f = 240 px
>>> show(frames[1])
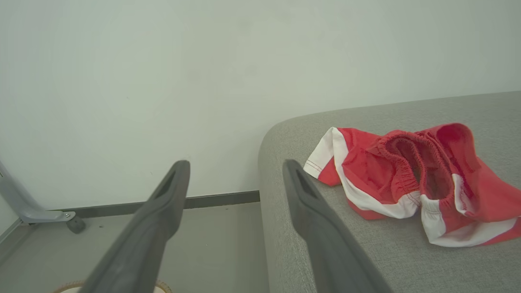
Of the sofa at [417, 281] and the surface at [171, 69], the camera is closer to the sofa at [417, 281].
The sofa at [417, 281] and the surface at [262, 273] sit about 42.9 centimeters from each other.
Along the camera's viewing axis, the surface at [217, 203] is 79.7 centimeters out.
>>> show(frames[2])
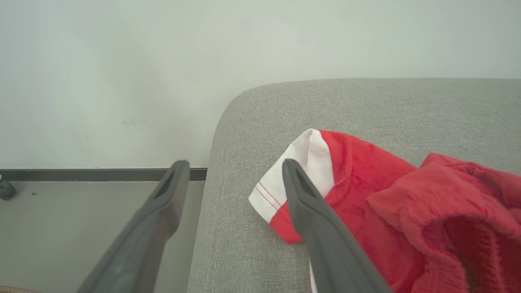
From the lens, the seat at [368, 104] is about 31.7 centimeters away.
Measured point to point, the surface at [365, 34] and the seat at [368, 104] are 16.4 centimeters apart.
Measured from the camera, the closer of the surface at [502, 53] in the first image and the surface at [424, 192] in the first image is the surface at [424, 192] in the first image.
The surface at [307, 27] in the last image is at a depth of 40.2 centimeters.
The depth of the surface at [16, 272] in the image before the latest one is 61.2 centimeters.
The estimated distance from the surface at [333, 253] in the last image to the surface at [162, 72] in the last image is 47.1 centimeters.
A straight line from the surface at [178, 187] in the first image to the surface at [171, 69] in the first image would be 56.6 centimeters long.
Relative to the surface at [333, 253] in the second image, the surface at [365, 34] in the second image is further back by 34.0 centimeters.
